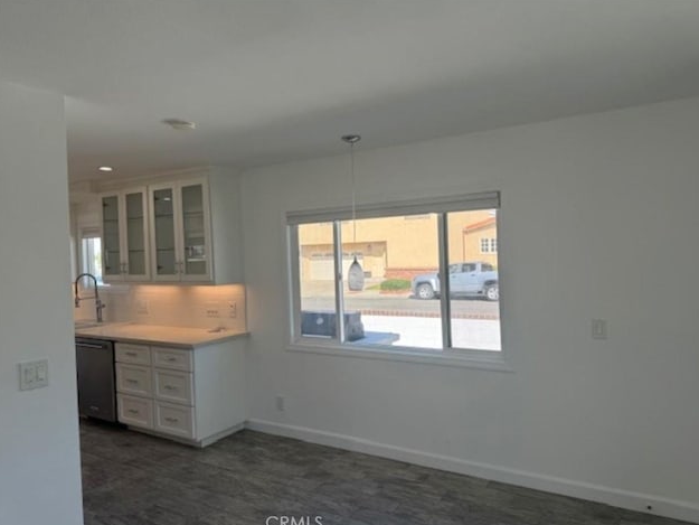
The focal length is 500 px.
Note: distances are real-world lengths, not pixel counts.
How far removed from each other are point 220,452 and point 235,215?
1982 millimetres

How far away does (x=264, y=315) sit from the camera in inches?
174

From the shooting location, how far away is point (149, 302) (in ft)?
17.3

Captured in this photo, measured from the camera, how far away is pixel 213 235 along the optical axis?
4.26m

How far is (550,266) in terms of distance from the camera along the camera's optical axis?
314 centimetres

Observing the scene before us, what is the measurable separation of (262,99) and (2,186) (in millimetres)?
1189

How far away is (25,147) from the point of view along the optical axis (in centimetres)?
218

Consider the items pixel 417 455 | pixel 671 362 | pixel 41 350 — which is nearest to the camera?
pixel 41 350

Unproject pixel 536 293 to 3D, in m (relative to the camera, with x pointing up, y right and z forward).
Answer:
(-0.20, 1.19, 3.19)

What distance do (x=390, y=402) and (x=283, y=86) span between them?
2431 mm

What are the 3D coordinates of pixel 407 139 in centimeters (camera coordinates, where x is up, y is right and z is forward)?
(85, 40, 347)

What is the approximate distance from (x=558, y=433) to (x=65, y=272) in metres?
2.93

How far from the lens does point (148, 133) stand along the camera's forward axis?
3074 millimetres

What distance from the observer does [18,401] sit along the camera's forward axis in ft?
7.01

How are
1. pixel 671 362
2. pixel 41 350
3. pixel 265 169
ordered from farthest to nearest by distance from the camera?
pixel 265 169 > pixel 671 362 > pixel 41 350

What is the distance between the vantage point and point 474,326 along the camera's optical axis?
350 centimetres

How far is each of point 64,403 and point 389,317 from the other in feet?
7.46

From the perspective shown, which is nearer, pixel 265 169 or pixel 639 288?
pixel 639 288

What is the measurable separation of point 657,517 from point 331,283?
2.63m

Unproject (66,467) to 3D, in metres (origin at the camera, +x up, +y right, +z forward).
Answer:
(-0.93, -1.29, 2.30)

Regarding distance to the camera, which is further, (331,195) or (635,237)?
(331,195)

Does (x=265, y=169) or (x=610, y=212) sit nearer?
(x=610, y=212)

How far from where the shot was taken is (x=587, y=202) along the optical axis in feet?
9.88
